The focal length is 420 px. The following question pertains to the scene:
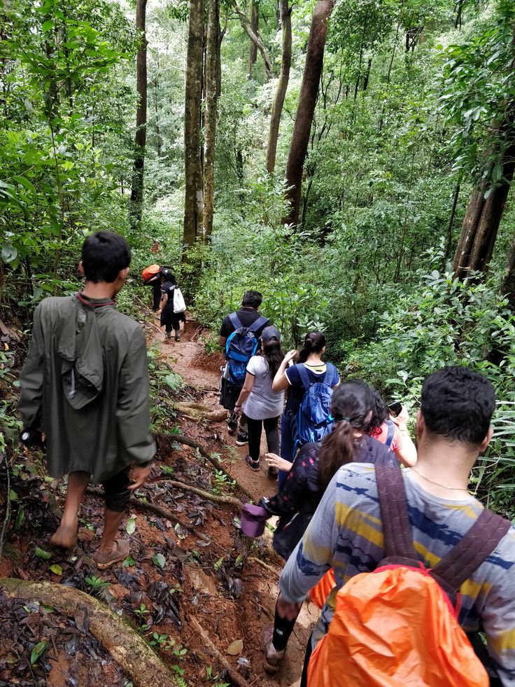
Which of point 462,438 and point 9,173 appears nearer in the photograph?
point 462,438

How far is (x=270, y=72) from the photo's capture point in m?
18.8

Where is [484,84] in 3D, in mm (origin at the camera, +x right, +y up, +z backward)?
(2888, 3294, -5312)

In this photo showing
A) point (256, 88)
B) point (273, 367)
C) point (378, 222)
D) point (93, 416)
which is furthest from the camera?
point (256, 88)

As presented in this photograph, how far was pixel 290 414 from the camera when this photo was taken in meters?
4.02

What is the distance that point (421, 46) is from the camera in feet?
48.0

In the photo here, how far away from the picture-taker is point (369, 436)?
229 cm

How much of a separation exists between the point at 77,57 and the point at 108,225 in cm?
174

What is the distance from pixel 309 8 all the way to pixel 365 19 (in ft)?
10.4

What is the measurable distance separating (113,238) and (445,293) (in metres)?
5.23

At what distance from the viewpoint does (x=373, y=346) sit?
27.3 feet

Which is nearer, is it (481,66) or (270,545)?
(270,545)

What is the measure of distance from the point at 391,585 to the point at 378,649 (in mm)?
163

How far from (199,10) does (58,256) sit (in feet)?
34.0

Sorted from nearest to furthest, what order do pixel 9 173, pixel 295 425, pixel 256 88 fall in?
pixel 9 173, pixel 295 425, pixel 256 88

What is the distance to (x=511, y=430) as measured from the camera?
3957mm

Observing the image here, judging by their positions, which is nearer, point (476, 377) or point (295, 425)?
point (476, 377)

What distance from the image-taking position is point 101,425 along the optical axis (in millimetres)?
2340

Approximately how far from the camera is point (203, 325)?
1123 cm

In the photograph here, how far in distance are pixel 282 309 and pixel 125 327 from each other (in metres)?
6.13

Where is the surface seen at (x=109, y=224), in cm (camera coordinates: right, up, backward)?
(-178, 143, -501)

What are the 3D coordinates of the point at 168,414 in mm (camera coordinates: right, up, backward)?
(-1174, -939, -5496)

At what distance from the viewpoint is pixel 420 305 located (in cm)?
632
